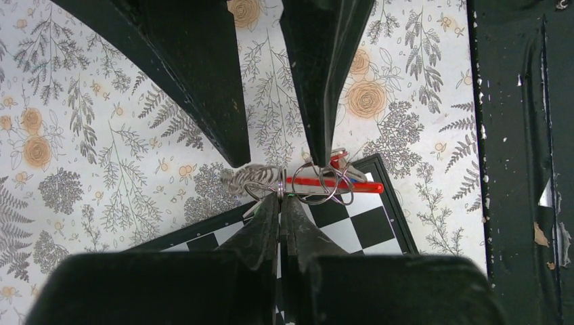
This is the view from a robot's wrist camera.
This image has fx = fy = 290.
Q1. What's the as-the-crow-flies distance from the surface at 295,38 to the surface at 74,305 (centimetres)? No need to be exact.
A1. 8 centimetres

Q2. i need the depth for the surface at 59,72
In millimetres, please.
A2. 359 millimetres

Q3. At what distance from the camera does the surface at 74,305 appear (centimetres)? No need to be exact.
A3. 3 centimetres

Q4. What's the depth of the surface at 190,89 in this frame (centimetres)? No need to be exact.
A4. 10 centimetres

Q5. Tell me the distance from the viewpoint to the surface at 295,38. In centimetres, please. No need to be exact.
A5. 8 centimetres

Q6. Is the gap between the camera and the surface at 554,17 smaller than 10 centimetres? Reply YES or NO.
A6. NO

